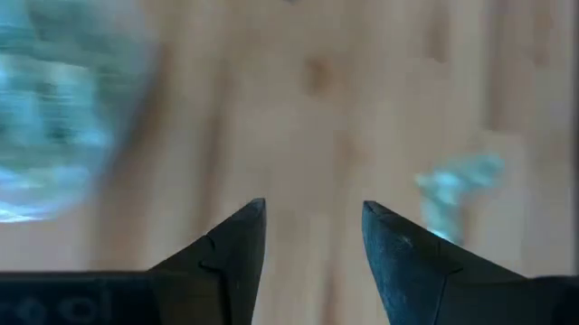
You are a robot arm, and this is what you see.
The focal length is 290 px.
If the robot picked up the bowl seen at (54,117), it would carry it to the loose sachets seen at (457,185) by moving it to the right in the frame.
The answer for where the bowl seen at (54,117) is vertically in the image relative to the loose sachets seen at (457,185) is up.
